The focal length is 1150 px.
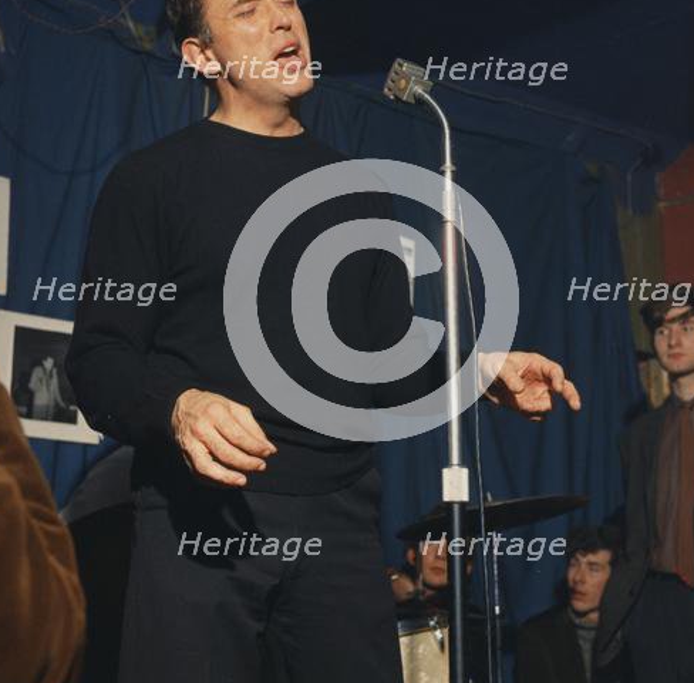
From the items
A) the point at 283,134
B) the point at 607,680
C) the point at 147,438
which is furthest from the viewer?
the point at 607,680

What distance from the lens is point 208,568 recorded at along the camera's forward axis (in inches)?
67.8

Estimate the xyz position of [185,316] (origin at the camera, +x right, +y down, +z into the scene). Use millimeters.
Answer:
(-266, -41, 1892)

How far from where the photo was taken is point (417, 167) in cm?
588

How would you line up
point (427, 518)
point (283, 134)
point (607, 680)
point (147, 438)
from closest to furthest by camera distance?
point (147, 438)
point (283, 134)
point (427, 518)
point (607, 680)

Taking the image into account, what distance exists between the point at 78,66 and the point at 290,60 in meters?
2.62

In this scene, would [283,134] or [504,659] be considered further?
[504,659]

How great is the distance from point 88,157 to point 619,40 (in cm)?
266

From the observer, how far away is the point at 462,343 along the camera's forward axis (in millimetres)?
5833

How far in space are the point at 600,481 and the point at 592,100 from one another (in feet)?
6.77

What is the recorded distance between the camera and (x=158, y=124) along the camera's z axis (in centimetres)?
479

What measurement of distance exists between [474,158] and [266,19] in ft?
12.4

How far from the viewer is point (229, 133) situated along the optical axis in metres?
2.13

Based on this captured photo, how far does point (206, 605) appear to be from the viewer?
5.60ft

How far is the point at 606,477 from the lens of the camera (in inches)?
244

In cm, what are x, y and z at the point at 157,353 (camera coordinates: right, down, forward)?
(-31, 2, 191)

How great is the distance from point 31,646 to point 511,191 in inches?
215

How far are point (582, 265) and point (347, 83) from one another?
1.71 metres

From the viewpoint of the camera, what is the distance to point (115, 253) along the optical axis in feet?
6.26

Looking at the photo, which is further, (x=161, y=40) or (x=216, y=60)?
(x=161, y=40)

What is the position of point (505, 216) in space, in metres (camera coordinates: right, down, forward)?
(0.84, -0.66, 6.04)

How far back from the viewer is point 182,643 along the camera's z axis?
1.70m
